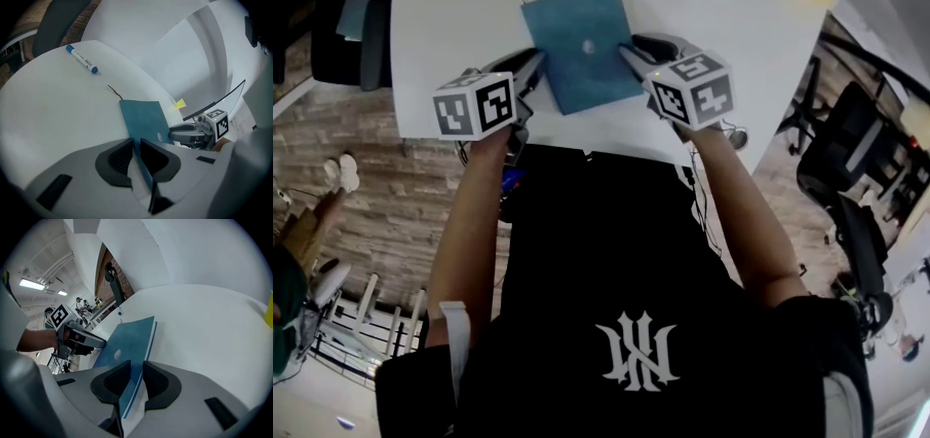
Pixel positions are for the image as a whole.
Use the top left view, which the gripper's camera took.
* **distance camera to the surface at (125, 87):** 18.1 cm.
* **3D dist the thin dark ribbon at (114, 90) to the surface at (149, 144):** 13.4 cm.
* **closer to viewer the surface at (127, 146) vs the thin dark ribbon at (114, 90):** The surface at (127, 146).
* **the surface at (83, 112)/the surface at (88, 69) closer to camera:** The surface at (83, 112).
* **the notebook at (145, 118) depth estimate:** 15.9 cm.
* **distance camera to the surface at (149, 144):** 8.5 cm.
